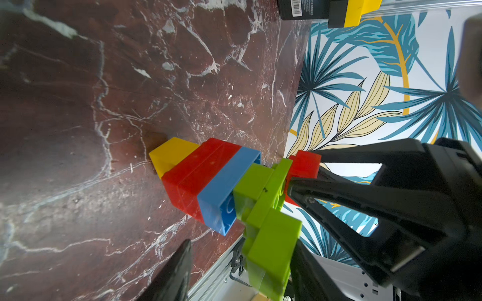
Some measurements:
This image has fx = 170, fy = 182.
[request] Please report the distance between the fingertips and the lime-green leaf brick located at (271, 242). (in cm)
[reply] 1.8 cm.
